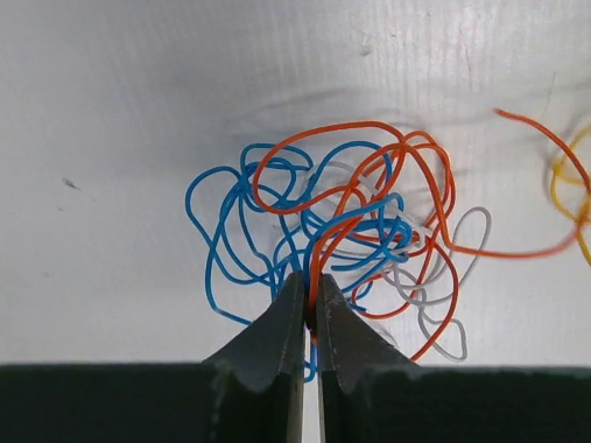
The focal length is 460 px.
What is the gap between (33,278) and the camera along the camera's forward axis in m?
0.219

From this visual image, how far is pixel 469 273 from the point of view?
21.5 centimetres

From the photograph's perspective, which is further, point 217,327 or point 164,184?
point 217,327

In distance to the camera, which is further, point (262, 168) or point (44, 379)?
point (262, 168)

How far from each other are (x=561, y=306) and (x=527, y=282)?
25mm

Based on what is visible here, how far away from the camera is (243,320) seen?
228 mm

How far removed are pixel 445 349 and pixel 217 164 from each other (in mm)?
150

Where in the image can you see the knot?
(349, 223)

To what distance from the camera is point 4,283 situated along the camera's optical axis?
221mm

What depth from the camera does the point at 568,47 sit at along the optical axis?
6.69 inches

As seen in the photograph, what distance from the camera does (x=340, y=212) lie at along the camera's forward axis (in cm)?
19.5

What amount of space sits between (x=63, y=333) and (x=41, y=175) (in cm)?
8.6

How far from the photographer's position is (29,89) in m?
0.181

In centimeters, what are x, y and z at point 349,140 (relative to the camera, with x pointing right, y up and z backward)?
(2.2, 3.3, -18.8)

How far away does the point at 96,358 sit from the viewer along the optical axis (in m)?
0.241

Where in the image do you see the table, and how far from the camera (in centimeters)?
[115, 83], 17.9 centimeters

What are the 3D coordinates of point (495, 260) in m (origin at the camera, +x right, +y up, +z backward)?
(0.095, -0.018, -0.212)

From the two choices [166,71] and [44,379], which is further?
[166,71]

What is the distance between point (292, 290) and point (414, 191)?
0.317 feet
